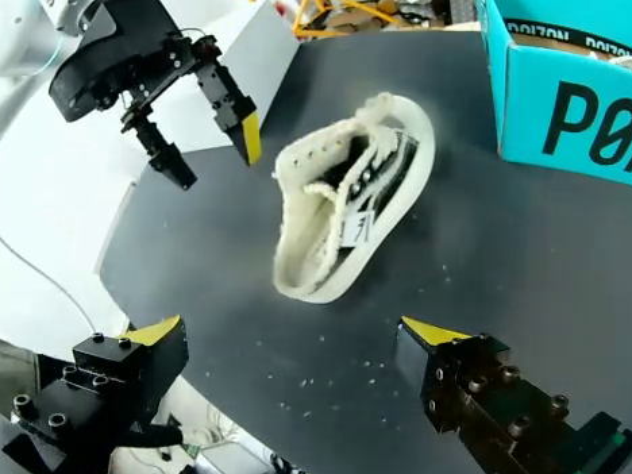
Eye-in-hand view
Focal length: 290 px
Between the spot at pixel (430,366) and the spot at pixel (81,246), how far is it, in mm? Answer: 1709 mm
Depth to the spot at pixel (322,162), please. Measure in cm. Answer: 28.8 cm
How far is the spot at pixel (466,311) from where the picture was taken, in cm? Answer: 23.9 cm
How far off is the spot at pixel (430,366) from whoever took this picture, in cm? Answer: 8.2 cm
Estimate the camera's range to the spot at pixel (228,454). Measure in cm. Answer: 79.8 cm
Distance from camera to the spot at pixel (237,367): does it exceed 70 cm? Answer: no
